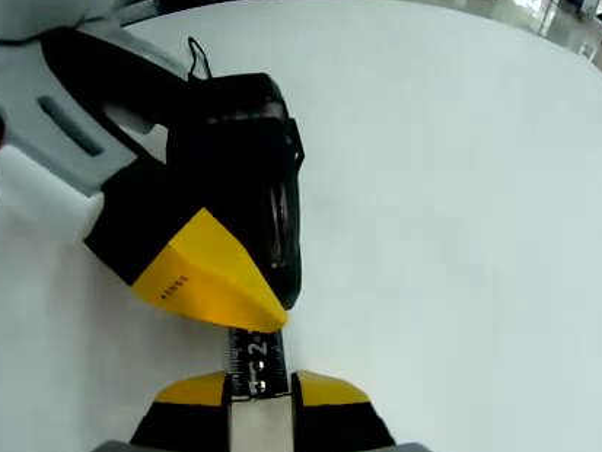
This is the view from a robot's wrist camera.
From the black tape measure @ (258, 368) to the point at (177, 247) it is 7 centimetres.
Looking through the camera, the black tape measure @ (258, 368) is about 12 centimetres away.
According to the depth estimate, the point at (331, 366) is 14 centimetres from the camera.
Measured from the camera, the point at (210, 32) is 29 centimetres away.
